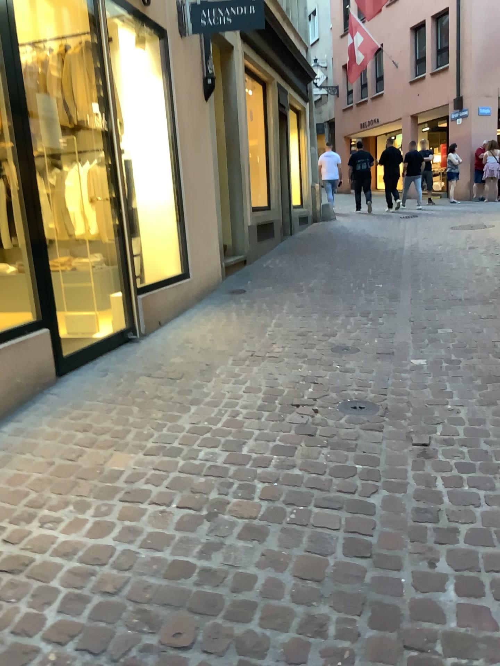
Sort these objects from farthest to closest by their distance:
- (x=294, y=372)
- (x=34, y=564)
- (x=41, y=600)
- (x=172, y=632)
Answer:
(x=294, y=372)
(x=34, y=564)
(x=41, y=600)
(x=172, y=632)

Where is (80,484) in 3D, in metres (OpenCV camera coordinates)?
(-0.66, 0.62, 2.18)

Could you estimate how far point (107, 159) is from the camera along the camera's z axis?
398 cm

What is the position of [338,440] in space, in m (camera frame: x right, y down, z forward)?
(0.39, 0.50, 2.45)

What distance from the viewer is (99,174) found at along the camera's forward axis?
393cm

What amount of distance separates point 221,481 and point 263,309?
2733 millimetres

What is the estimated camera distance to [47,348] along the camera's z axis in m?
3.15

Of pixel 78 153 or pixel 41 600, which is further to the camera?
pixel 78 153

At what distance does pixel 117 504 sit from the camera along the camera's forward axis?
6.70 feet

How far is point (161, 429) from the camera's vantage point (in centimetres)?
261

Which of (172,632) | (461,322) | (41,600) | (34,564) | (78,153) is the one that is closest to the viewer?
(172,632)

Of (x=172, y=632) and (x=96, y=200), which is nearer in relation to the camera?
(x=172, y=632)

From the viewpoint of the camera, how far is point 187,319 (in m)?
4.56

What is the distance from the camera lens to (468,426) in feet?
8.03

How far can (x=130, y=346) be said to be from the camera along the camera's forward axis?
12.7 feet

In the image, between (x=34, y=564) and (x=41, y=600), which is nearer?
(x=41, y=600)

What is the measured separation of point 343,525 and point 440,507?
348 mm

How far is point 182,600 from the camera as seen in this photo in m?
1.57

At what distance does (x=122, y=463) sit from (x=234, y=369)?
3.83ft

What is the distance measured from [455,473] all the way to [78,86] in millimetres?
3307

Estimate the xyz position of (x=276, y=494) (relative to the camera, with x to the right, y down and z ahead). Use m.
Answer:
(0.10, 0.63, 2.07)

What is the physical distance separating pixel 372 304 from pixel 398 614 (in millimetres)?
3487

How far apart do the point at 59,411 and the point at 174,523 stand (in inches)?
45.1
